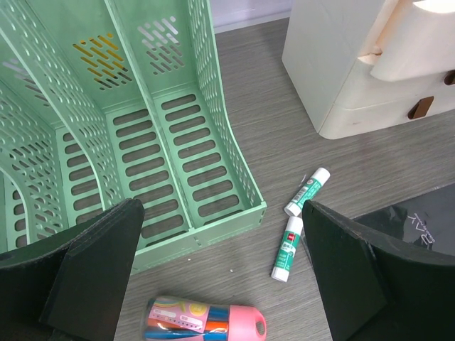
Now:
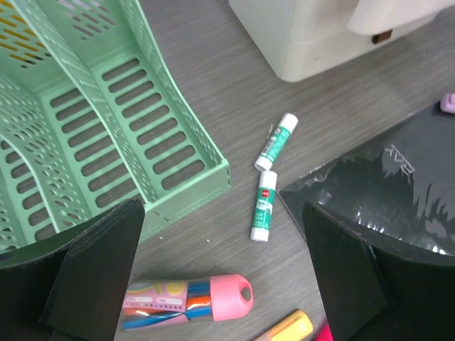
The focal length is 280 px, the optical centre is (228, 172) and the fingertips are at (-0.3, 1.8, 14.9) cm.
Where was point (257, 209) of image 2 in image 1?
[282, 250]
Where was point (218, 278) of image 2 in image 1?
[238, 307]
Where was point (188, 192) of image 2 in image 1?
[225, 224]
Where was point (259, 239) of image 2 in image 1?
[279, 278]
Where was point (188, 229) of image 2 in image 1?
[215, 257]
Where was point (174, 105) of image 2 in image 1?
[221, 142]
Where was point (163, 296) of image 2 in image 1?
[186, 314]
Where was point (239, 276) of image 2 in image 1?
[256, 310]
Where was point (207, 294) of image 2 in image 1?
[225, 321]
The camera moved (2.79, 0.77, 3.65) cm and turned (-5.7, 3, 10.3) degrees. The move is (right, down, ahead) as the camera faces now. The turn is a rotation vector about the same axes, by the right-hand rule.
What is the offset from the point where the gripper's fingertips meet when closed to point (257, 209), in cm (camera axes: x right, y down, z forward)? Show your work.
In image 1: (282, 250)
Lens distortion: small
With the camera's turn undone = (282, 250) rotated by (5.7, -3, -10.3) degrees = (276, 211)
Shift in x = 276 − 257 = 19 px
Pixels from centre = 276 − 228 = 48 px
Depth = (focal length × move right − pixels from centre × move ahead) ÷ shift = (280 × 2.79 − 48 × 3.65) ÷ 19 = (781.2 − 175.2) ÷ 19 = 606 ÷ 19 = 31.9 cm
Right of the camera = (x − centre x) × depth ÷ focal length = (257 − 228) × 31.9 ÷ 280 = 3.3 cm
Down from the camera = (y − centre y) × depth ÷ focal length = (209 − 172) × 31.9 ÷ 280 = 4.2 cm
Offset = (right, down, depth) − fingertips = (3.3, 4.2, 31.9) − (-0.3, 1.8, 14.9) = (3.6, 2.4, 17.0) cm
Would closing now pinch that exact spot? no
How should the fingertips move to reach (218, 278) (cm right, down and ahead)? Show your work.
In image 1: (238, 307)
Lens distortion: small
With the camera's turn undone = (238, 307) rotated by (5.7, -3, -10.3) degrees = (244, 272)
Shift in x = 244 − 218 = 26 px
Pixels from centre = 244 − 228 = 16 px
Depth = (focal length × move right − pixels from centre × move ahead) ÷ shift = (280 × 2.79 − 16 × 3.65) ÷ 26 = (781.2 − 58.4) ÷ 26 = 722.8 ÷ 26 = 27.8 cm
Right of the camera = (x − centre x) × depth ÷ focal length = (218 − 228) × 27.8 ÷ 280 = -1.0 cm
Down from the camera = (y − centre y) × depth ÷ focal length = (278 − 172) × 27.8 ÷ 280 = 10.5 cm
Offset = (right, down, depth) − fingertips = (-1.0, 10.5, 27.8) − (-0.3, 1.8, 14.9) = (-0.7, 8.7, 12.9) cm
Would closing now pinch that exact spot? no
